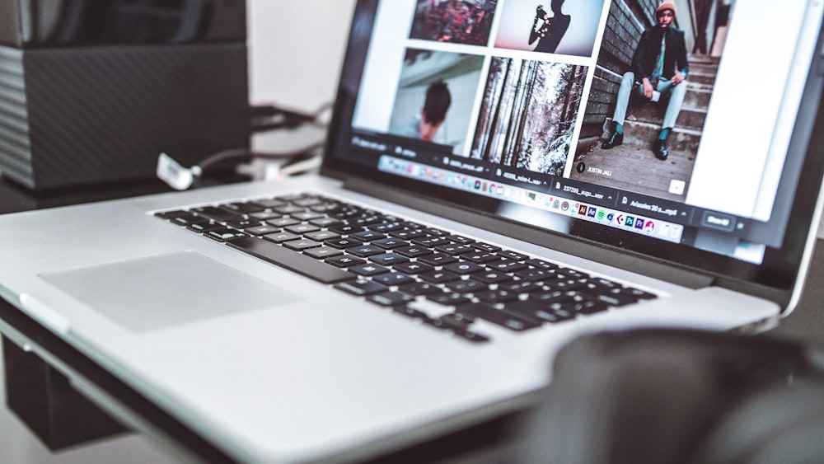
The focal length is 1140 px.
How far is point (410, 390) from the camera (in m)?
0.471
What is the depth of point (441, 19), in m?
0.726
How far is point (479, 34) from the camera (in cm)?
70.3
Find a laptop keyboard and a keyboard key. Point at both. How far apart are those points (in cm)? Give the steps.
Laptop keyboard: pixel (407, 264), depth ≈ 61.2 cm
Keyboard key: pixel (292, 260), depth ≈ 61.7 cm
Gap across the image ≈ 6.2 cm
Depth gap = 61.7 - 61.2 = 0.5 cm
Total distance = √(gap across the image² + depth gap²) = √(6.2² + 0.5²) = 6.2 cm
